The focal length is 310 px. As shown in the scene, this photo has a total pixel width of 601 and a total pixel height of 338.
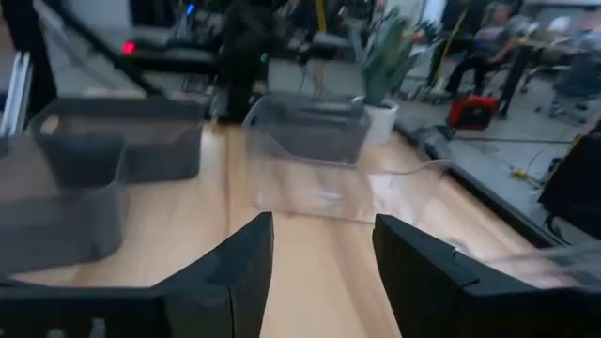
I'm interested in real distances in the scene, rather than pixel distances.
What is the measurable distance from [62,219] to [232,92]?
1.373ft

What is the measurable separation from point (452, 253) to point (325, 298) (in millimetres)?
245

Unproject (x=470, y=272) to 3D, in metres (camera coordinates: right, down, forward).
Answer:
(0.036, 0.022, 0.063)

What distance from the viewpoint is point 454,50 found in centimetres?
369.0

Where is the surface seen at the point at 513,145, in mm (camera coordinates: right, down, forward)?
(2236, -253, 3140)

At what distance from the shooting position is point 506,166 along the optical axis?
271.2cm

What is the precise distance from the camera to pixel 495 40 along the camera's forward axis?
143.94 inches

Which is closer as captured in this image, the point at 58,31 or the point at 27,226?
the point at 27,226

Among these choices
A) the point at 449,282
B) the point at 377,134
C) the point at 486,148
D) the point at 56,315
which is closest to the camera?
the point at 56,315

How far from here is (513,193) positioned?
227.8cm

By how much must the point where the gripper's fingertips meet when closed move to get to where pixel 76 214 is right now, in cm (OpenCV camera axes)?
(-20.4, 2.0, 15.2)

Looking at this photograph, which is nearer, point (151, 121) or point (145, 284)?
point (145, 284)

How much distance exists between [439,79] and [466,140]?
3.511ft

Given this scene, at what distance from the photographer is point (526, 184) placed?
8.038 ft

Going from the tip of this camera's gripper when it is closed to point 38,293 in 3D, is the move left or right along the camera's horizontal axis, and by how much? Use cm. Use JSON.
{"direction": "left", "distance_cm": 4.0}

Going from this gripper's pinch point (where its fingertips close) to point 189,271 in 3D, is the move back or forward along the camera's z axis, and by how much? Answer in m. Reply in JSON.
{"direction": "back", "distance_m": 0.047}

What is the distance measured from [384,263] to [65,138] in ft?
1.30

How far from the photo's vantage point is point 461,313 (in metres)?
0.06

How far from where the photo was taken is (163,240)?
329mm

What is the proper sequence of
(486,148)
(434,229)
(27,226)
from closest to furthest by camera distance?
(27,226)
(434,229)
(486,148)

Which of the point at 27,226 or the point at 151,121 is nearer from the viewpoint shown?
the point at 27,226

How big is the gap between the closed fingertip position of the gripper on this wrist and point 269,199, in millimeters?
319

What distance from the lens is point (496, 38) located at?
3645 millimetres

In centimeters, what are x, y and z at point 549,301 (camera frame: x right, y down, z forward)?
(3.4, 1.8, 4.1)

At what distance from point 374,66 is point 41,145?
0.54 metres

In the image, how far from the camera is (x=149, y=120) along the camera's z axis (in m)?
0.50

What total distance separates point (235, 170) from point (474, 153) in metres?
3.00
